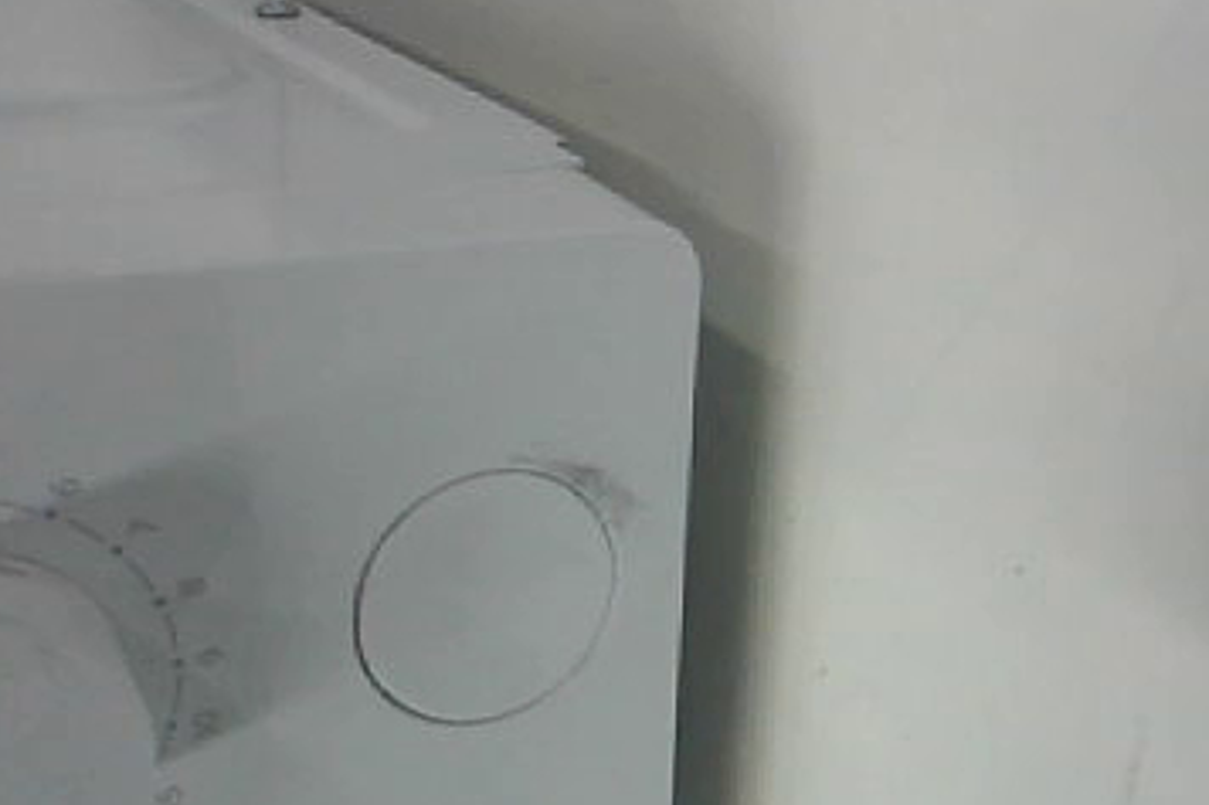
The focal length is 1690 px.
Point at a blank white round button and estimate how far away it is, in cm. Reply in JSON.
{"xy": [494, 575], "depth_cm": 21.3}
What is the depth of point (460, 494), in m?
0.206
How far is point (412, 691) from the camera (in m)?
0.215
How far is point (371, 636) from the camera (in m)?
0.209
